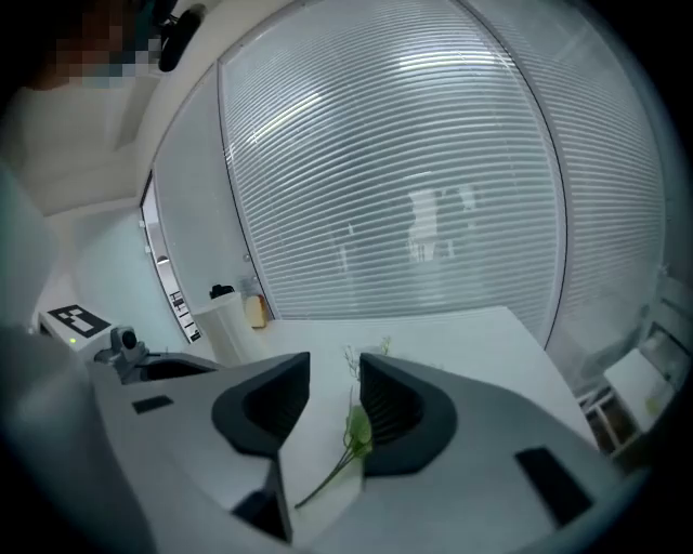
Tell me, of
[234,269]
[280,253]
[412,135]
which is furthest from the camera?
[234,269]

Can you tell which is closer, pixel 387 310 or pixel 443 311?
pixel 443 311

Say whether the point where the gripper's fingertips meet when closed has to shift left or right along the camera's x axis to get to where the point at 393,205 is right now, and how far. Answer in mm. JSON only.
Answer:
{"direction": "right", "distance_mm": 136}

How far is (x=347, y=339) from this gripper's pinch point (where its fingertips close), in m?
0.373

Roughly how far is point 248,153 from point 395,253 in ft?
2.130

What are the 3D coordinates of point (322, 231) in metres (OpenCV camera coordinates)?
(-0.071, -0.138, 0.499)

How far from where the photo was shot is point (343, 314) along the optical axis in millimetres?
566

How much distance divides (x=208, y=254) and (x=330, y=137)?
837 mm

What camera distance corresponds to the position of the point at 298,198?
48.7 centimetres

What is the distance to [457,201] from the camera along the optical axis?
1.121 feet

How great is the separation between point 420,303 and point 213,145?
107.8 cm

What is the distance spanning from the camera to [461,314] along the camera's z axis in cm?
39.6

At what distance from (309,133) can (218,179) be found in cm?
48.5

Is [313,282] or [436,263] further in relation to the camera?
[313,282]

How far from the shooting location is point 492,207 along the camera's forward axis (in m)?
0.311

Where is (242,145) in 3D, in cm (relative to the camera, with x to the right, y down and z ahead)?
(-40.3, -51.0, 47.8)

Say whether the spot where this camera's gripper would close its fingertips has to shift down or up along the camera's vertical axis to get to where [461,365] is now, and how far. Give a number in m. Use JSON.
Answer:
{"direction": "down", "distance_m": 0.130}

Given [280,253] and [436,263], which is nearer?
[436,263]

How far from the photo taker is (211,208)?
625 millimetres

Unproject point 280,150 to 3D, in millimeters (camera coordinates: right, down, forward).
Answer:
(-211, -413, 446)

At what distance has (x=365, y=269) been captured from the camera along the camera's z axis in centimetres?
49.4

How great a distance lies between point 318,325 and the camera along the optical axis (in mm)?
551

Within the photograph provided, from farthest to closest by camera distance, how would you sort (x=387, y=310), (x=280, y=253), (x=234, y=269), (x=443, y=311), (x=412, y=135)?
1. (x=234, y=269)
2. (x=280, y=253)
3. (x=387, y=310)
4. (x=443, y=311)
5. (x=412, y=135)

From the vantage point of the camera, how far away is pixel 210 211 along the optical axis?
2.082 ft

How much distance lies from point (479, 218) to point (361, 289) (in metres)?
0.392

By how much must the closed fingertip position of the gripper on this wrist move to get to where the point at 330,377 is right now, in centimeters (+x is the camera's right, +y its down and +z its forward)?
(-2.5, 18.1, 23.3)

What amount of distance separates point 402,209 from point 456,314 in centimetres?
32.8
